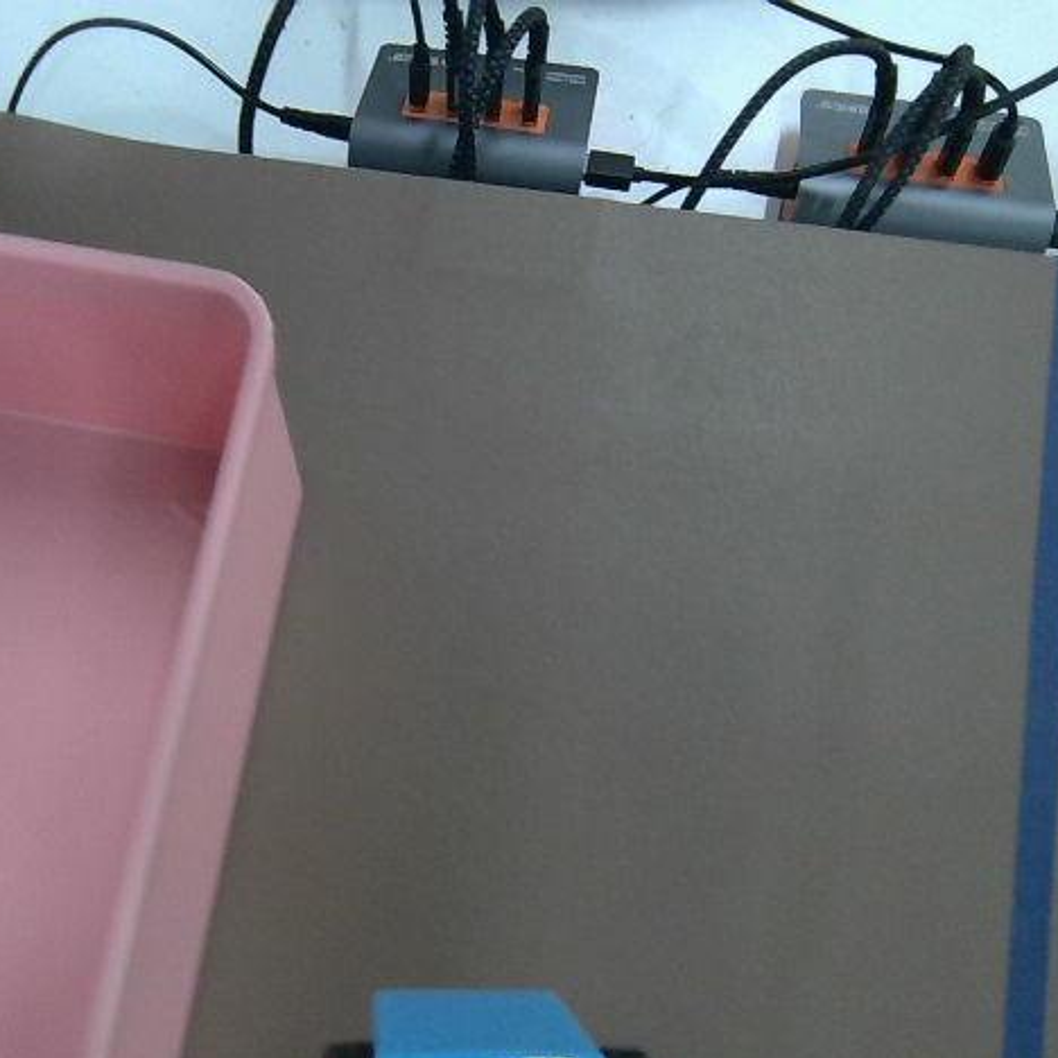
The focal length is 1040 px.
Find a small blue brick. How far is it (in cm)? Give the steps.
Pixel: (484, 1043)
Endpoints: (374, 1037), (588, 1037)
Span in pixels = 588 - 374 = 214 px
True span ≈ 3.0 cm
Depth = focal length × true span / span in pixels = 1040 × 3.0 / 214 = 14.6 cm
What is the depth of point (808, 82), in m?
0.448
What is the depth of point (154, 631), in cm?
30.0
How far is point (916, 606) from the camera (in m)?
0.291
